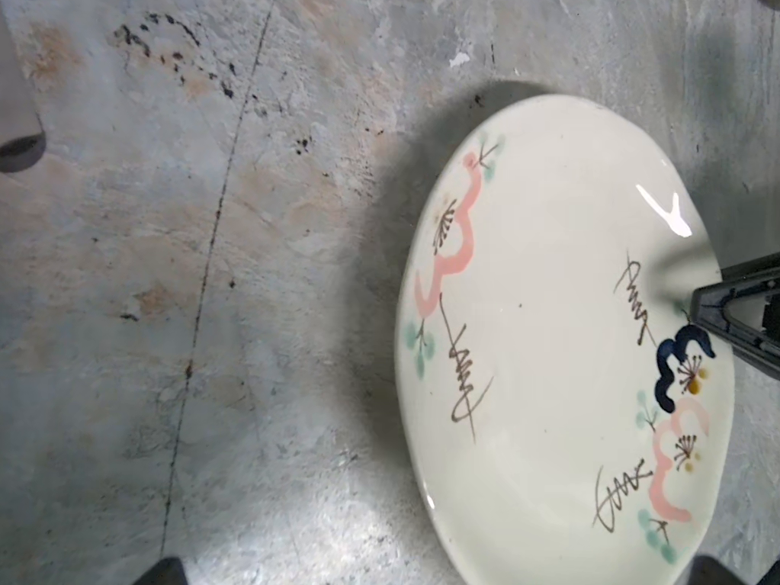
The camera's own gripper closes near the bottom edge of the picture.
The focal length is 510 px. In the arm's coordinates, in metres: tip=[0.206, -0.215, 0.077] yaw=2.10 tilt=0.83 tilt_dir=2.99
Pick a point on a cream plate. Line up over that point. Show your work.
Cream plate: pixel (561, 248)
Going straight down, the gripper lands at: (294, 499)
Offset right in the image: about 0.111 m
Offset up in the image: about 0.082 m
Image right, in the arm's axes = (cos(yaw), sin(yaw)) = (cos(2.10), sin(2.10)) = (-0.505, 0.863)
Image up, in the arm's axes = (-sin(yaw), cos(yaw)) = (-0.863, -0.505)
Move = offset right * image right + offset up * image up = 0.111 * (-0.505, 0.863) + 0.082 * (-0.863, -0.505) = (-0.127, 0.054) m
Goal = tip + move = (0.206, -0.215) + (-0.127, 0.054) = (0.079, -0.161) m
Distance to move = sqrt((-0.127)^2 + 0.054^2) = 0.138 m
Already lined up (within 0.02 m)? 0.138 >= 0.02, so no
